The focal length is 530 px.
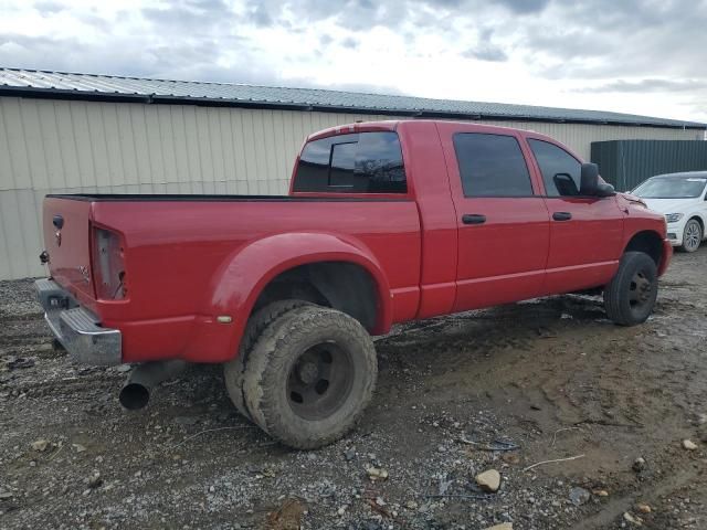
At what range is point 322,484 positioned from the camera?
2816 millimetres

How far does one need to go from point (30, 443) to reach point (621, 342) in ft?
15.7

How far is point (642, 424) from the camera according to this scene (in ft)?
11.2

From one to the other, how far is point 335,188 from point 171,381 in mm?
2049

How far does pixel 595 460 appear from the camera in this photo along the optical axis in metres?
3.00

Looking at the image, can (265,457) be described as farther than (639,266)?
No

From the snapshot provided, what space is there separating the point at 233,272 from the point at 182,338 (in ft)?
1.44

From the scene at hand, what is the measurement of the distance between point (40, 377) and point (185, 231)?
2.60 metres

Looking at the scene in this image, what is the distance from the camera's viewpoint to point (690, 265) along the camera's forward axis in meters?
9.03

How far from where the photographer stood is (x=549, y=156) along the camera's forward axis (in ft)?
15.4

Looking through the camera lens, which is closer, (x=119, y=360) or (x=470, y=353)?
(x=119, y=360)

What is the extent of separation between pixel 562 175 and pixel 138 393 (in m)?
3.87

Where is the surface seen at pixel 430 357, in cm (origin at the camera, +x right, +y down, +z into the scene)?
(68, 82, 472)

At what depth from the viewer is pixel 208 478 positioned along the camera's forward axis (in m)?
2.88

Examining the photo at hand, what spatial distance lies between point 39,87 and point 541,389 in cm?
868

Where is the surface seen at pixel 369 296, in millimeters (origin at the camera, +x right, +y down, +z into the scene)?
(107, 211, 3570)

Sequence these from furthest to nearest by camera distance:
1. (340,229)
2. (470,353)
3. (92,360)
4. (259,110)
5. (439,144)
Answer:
1. (259,110)
2. (470,353)
3. (439,144)
4. (340,229)
5. (92,360)

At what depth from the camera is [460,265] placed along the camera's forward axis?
392 centimetres

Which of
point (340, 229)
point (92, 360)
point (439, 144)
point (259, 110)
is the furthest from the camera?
point (259, 110)

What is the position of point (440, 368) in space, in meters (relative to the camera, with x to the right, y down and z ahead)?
(0.72, 0.86, 4.46)

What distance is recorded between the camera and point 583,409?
363cm

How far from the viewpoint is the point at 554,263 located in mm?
4574

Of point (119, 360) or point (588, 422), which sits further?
point (588, 422)
